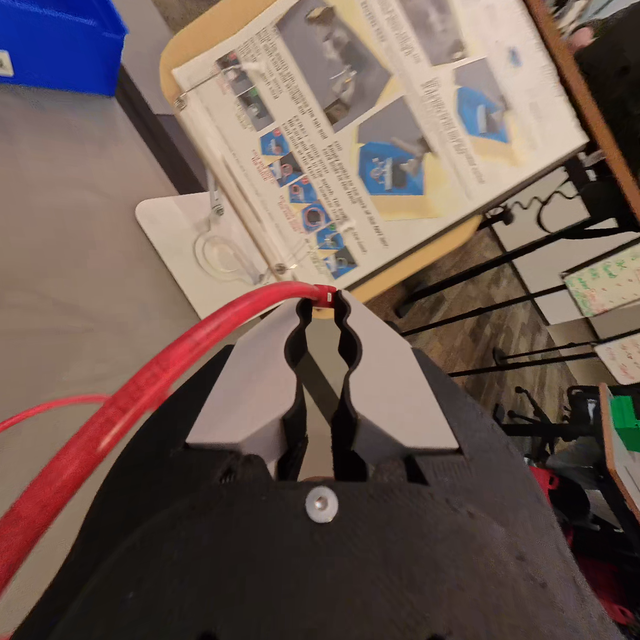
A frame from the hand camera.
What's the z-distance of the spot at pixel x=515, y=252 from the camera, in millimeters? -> The camera is separated from the spot at pixel x=515, y=252 by 1519 mm.
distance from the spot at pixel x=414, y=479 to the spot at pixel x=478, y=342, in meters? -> Going straight from the spot at pixel x=414, y=479 to the spot at pixel x=478, y=342 covers 2.92 m.
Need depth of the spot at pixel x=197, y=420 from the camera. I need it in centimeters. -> The depth of the spot at pixel x=197, y=420 is 7 cm.
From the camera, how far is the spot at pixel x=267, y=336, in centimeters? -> In this image, the depth of the spot at pixel x=267, y=336 is roughly 10 cm.
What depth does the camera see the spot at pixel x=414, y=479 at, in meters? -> The distance between the lens and the spot at pixel x=414, y=479 is 0.06 m.
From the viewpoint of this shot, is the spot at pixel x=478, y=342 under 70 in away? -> no
